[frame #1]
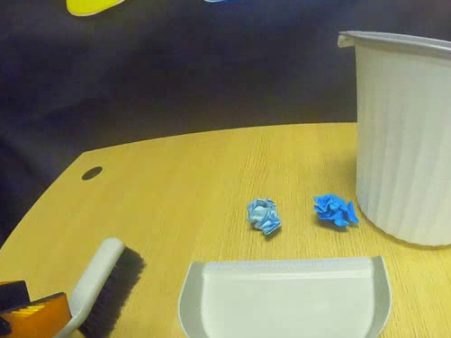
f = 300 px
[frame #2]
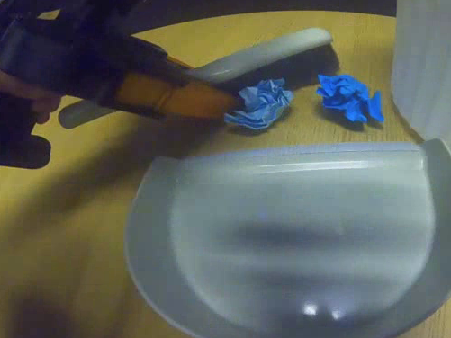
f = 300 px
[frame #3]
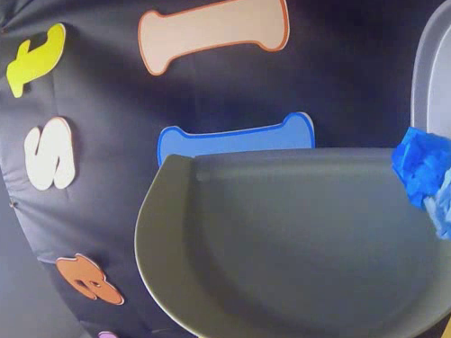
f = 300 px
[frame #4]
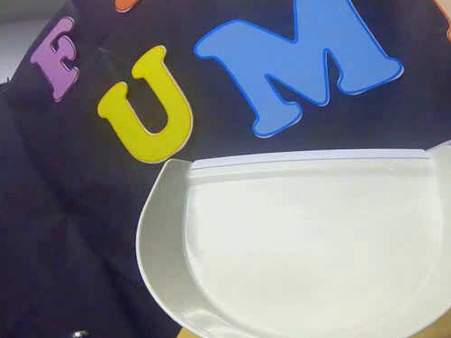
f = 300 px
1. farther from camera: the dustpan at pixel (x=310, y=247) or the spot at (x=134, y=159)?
spot at (x=134, y=159)
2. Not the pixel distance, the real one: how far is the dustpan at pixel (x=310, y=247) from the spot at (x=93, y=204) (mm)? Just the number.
834
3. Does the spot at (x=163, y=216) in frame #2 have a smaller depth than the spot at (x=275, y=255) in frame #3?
No
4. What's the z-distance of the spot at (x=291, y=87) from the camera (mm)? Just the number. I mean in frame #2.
267
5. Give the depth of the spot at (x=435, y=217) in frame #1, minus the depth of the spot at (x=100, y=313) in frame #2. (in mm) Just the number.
58
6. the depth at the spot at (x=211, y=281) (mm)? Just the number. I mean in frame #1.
287
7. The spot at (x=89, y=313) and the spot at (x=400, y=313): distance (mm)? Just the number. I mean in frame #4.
945
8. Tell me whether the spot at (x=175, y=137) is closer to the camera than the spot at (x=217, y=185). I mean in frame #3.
No
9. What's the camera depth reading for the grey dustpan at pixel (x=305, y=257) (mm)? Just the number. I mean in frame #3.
150
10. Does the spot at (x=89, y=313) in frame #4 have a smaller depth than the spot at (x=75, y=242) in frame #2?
No
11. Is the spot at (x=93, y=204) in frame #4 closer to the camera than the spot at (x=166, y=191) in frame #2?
No
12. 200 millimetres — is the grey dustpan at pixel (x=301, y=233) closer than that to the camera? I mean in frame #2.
Yes
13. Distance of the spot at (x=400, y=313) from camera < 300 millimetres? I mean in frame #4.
Yes
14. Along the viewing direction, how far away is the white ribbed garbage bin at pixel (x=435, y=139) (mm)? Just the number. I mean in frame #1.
194
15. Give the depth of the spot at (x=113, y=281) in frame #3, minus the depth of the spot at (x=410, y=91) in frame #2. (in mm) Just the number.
523
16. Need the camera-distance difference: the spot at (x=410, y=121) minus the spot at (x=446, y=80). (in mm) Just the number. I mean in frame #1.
47
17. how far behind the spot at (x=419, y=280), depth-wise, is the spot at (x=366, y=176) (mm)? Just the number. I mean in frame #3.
50
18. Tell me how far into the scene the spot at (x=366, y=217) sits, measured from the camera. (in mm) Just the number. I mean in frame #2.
151
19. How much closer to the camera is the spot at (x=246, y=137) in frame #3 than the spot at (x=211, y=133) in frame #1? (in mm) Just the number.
163
